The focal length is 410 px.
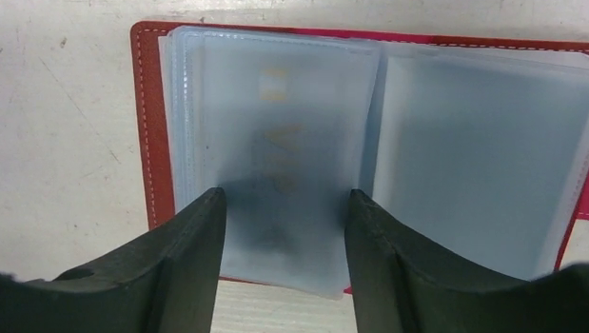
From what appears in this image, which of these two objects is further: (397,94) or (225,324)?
(225,324)

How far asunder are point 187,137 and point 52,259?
0.10 metres

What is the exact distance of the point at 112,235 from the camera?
0.589 ft

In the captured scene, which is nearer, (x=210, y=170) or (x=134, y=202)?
(x=210, y=170)

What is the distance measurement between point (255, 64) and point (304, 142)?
30 mm

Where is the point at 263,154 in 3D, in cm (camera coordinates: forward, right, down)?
(14.3, -1.1, -0.4)

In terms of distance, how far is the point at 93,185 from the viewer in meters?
0.17

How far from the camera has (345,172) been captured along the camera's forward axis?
0.464 feet

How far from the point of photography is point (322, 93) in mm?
132

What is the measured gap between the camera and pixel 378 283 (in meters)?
0.09

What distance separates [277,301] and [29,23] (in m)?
0.15

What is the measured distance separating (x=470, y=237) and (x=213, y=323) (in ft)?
0.39

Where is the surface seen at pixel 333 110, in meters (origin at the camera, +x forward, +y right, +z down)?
(0.133, 0.013, -0.018)

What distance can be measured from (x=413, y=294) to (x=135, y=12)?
0.429 ft

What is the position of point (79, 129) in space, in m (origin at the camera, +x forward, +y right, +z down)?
(0.162, -0.086, -0.015)

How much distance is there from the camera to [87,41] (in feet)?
0.49

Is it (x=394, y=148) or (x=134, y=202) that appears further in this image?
(x=134, y=202)

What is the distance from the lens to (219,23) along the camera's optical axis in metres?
0.14

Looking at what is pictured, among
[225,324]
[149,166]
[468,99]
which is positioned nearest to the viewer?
[468,99]

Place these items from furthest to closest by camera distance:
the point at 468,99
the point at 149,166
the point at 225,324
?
1. the point at 225,324
2. the point at 149,166
3. the point at 468,99

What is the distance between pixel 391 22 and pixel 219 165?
7.7 centimetres

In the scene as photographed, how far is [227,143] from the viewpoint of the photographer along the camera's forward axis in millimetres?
143

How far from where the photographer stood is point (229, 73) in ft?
0.44
